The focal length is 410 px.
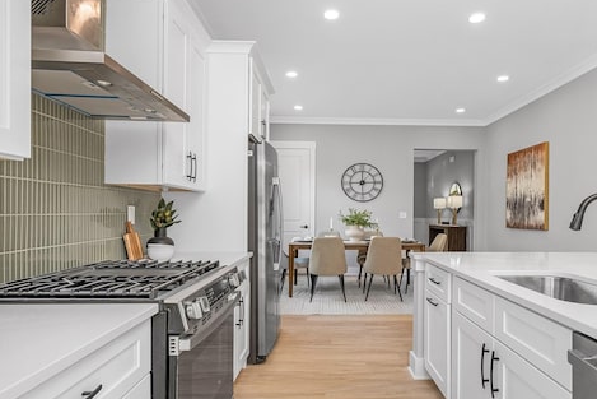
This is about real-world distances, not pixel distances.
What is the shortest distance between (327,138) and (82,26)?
5.76m

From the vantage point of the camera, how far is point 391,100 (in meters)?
5.90

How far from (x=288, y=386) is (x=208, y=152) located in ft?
5.45

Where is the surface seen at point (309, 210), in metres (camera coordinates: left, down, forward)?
(-0.22, 0.20, 7.14)

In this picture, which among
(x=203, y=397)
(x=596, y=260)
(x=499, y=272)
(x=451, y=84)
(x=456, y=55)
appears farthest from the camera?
(x=451, y=84)

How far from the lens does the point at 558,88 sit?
15.9 ft

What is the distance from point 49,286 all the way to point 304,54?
3.50 metres

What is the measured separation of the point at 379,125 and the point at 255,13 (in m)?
4.04

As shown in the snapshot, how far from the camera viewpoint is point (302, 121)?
7114 mm

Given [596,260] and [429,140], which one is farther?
[429,140]

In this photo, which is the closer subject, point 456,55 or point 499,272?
point 499,272

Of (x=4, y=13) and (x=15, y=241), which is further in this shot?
(x=15, y=241)

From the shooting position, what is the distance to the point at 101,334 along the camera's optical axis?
96 cm

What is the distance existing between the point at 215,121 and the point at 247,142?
260mm

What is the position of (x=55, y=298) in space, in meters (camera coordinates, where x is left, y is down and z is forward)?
(0.72, 0.30, 1.29)

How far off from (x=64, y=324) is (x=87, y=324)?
0.18ft

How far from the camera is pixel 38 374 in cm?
74

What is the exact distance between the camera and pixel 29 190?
1648 millimetres

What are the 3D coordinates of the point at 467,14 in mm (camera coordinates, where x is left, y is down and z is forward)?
(-1391, -1508, 3313)

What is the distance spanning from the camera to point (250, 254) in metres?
2.81

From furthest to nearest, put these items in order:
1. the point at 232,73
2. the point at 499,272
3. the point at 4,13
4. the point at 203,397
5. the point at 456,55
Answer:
the point at 456,55, the point at 232,73, the point at 499,272, the point at 203,397, the point at 4,13

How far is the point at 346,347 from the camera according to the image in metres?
3.39

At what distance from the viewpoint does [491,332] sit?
1539 millimetres
